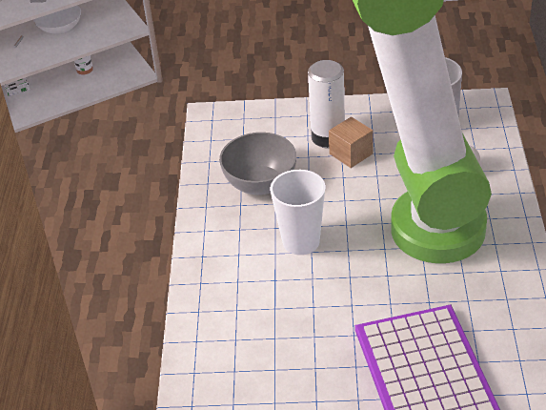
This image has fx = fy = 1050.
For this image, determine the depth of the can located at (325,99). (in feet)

5.1 ft

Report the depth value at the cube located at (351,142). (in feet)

5.1 ft

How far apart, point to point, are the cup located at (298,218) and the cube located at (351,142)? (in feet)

0.7 ft

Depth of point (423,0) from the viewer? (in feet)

3.8 ft

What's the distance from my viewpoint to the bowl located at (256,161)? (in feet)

5.3 ft

